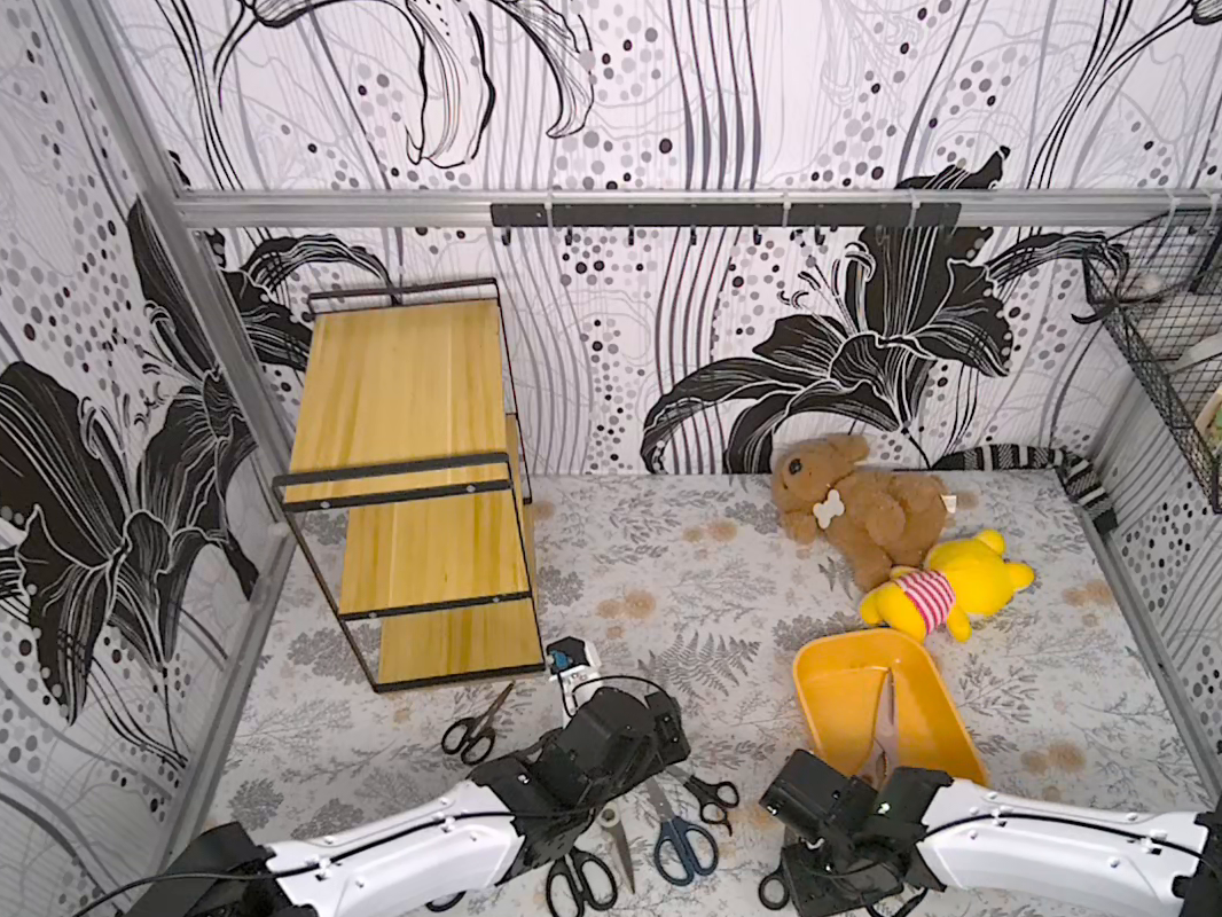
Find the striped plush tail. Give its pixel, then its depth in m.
(979, 456), 1.238 m
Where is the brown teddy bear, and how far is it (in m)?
(880, 524), 1.034 m
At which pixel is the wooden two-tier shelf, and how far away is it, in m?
(415, 519), 0.957 m
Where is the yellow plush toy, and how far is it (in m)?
(955, 585), 1.030 m
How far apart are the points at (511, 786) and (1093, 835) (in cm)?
39.8
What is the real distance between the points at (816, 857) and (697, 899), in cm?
15.8
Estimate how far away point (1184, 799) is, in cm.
92.0
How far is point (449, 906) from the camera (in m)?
0.851
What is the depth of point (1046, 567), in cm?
113.0
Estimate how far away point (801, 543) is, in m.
1.152
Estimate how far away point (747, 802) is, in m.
0.923
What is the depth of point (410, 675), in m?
1.037
